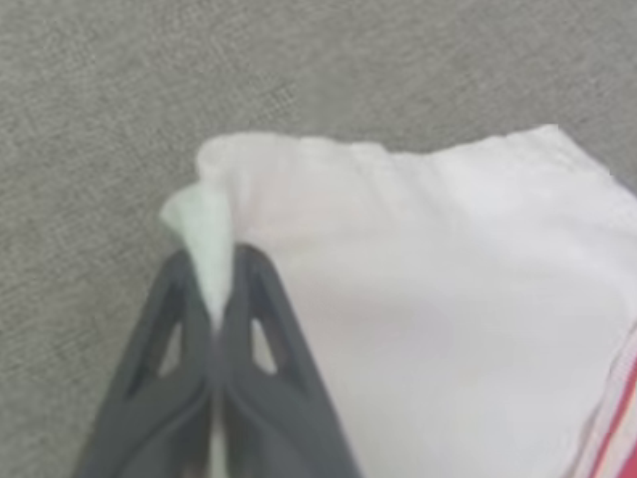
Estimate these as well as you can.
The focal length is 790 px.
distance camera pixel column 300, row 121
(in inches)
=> 8.8 in
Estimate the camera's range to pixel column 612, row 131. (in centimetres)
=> 24.3 cm
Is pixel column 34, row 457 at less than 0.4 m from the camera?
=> Yes
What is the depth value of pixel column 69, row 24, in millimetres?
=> 223 mm
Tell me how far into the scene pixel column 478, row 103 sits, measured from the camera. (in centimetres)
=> 23.6 cm
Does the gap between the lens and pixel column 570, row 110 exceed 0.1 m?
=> Yes
